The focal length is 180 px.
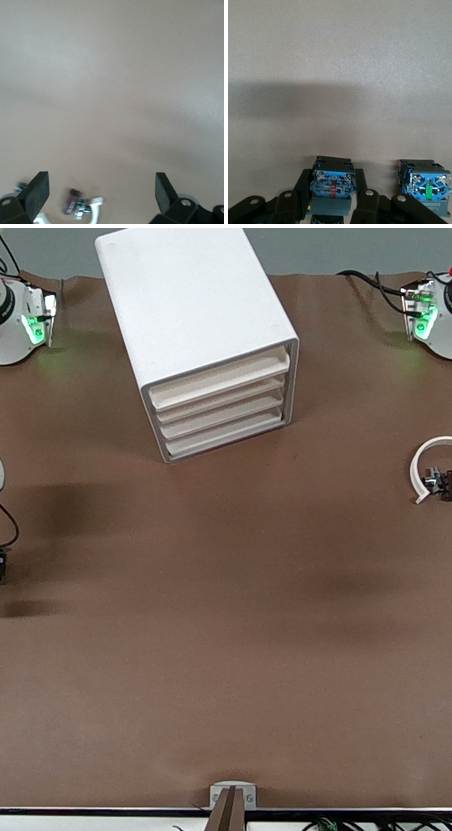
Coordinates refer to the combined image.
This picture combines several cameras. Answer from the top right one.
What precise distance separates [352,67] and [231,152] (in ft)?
0.427

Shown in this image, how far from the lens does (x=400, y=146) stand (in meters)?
0.161

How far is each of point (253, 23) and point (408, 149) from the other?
0.169 meters

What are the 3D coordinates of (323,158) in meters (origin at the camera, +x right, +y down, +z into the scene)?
(-0.014, 0.041, 0.158)

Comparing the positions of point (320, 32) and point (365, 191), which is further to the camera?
point (320, 32)

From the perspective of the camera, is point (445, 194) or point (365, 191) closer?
point (365, 191)

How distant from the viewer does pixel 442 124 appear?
15.8 centimetres

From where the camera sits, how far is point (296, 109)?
0.513 ft

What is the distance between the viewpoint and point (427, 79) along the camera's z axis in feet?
0.500

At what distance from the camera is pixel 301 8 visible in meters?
0.144

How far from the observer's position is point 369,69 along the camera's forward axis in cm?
15.1

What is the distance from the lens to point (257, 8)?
5.67 inches

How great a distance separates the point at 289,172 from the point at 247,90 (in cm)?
8.1

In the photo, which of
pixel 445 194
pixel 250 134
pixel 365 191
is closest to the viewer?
pixel 365 191

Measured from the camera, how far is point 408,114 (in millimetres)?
157

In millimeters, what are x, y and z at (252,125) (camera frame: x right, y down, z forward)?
(-76, 12, 158)

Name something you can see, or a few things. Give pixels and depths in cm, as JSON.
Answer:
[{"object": "red-marked block", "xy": [333, 184], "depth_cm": 14.1}]

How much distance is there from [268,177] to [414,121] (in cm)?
14.1
